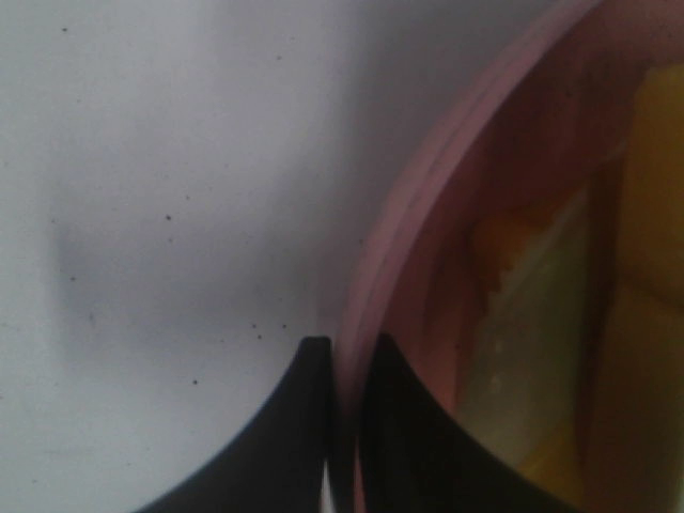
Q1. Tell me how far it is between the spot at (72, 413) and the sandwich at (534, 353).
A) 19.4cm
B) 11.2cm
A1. B

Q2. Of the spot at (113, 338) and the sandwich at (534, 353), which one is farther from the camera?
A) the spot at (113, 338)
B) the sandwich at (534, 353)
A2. A

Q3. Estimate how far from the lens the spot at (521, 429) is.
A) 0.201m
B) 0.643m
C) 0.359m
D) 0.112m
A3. D

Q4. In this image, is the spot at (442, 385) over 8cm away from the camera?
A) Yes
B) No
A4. A

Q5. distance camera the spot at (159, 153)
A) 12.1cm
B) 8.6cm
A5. A

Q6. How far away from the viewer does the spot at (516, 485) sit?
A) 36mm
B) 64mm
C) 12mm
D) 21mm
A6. B

